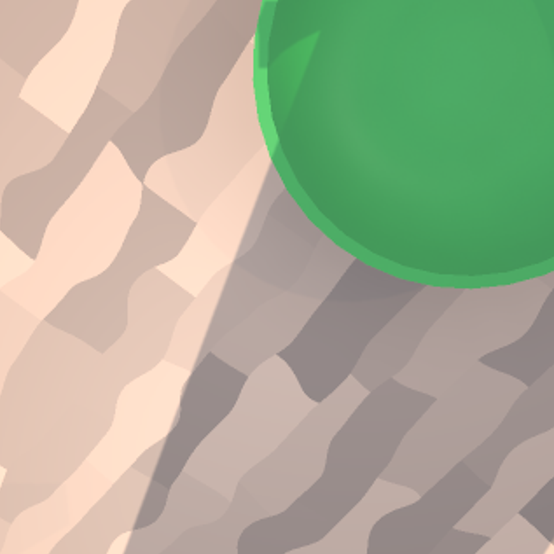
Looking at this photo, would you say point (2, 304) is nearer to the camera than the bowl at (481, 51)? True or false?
false
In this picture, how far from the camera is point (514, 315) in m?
approximately 0.168 m
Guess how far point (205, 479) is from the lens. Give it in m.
approximately 0.188 m
